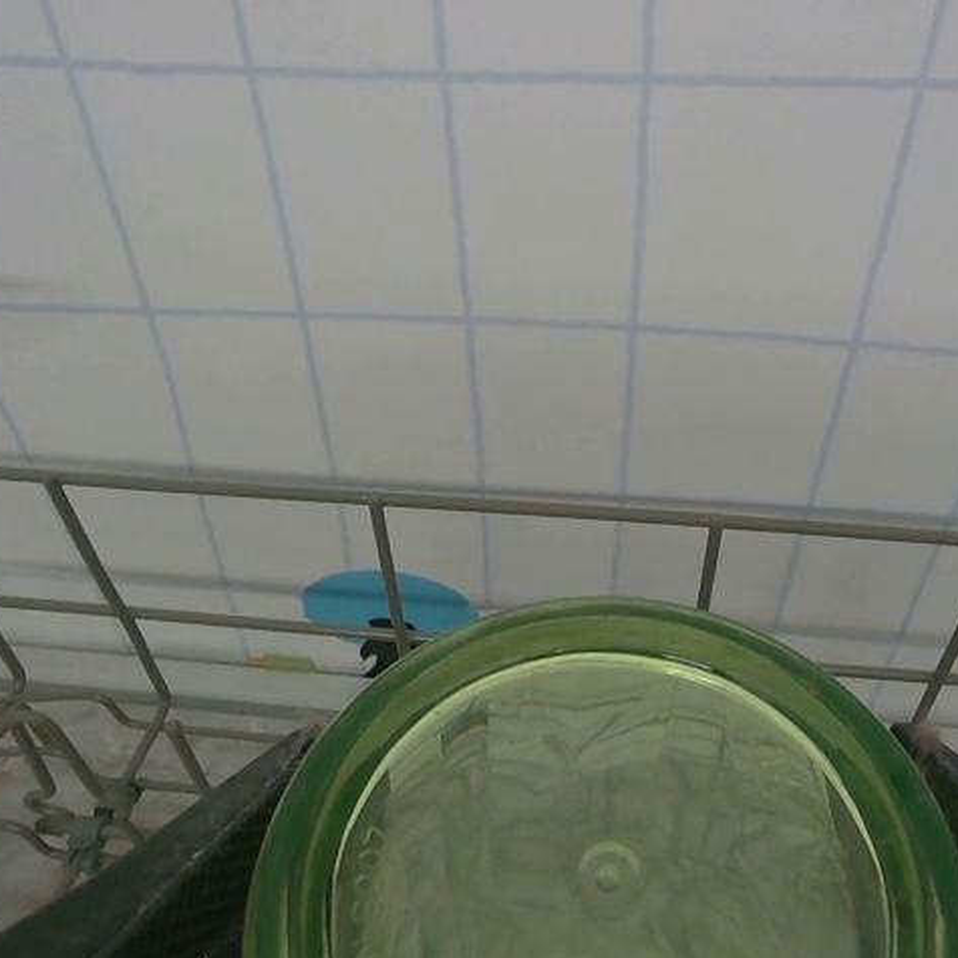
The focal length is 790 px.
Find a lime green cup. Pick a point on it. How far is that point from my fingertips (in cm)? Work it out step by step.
Where the fingertips would meet: pixel (606, 771), depth ≈ 9.5 cm
Lime green cup: pixel (612, 806), depth ≈ 8.7 cm
Ahead = object depth − fingertip depth = 8.7 − 9.5 = -0.8 cm
Right of the fingertips ≈ 0.1 cm
Down from the fingertips ≈ 0.1 cm
Total distance = √(ahead² + right² + down²) = √((-0.8)² + 0.1² + 0.1²) = 0.8 cm
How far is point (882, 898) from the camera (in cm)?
7.9
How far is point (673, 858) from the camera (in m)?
0.085
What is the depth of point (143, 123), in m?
0.257
